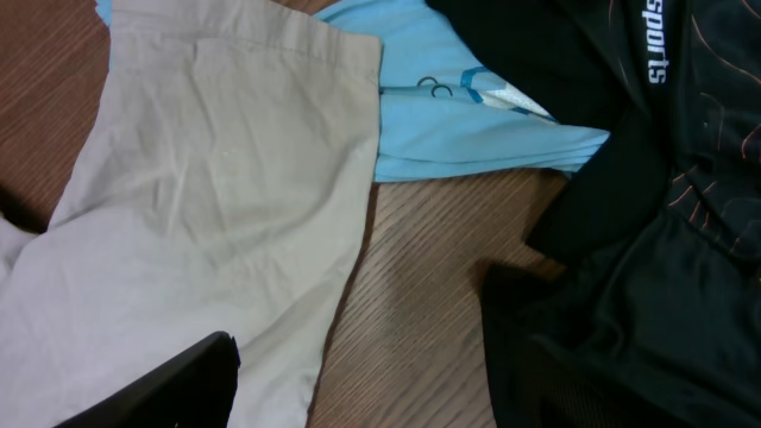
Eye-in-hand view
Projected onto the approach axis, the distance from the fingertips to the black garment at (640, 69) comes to 16.6cm.
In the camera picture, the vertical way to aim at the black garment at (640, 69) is up.
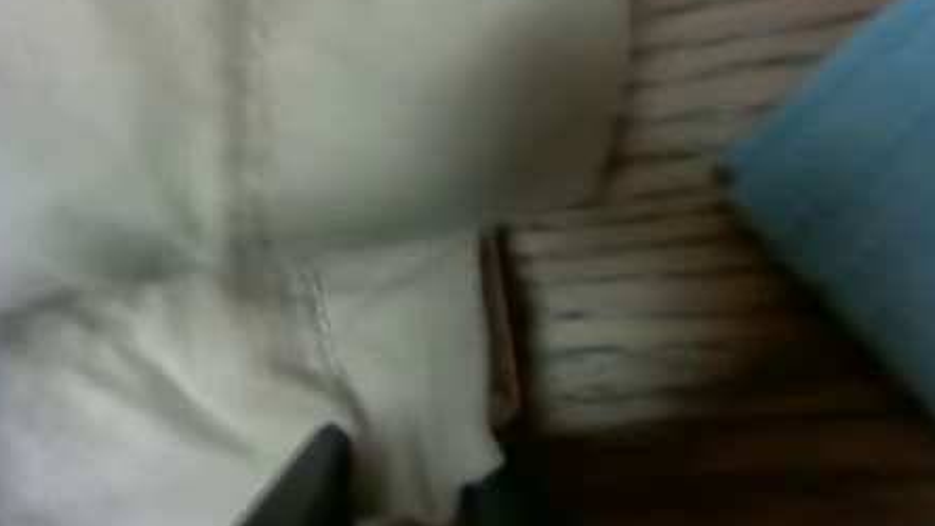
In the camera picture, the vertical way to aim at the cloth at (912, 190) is up.
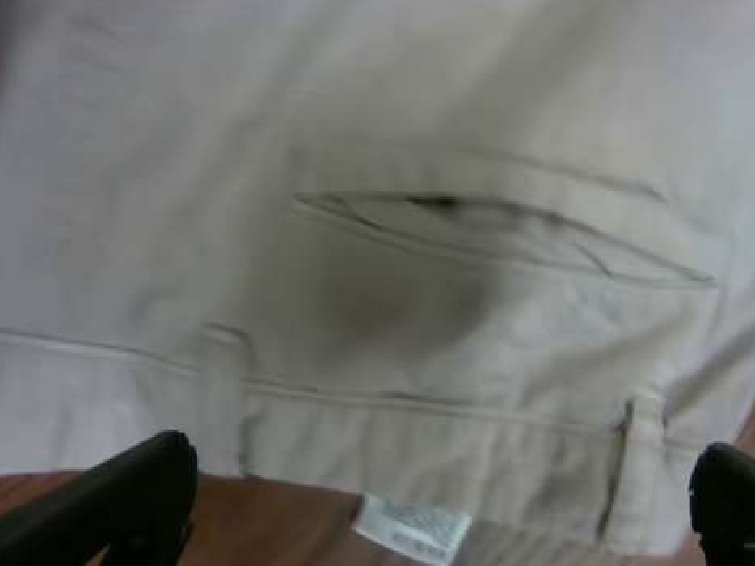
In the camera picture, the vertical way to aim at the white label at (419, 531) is down.
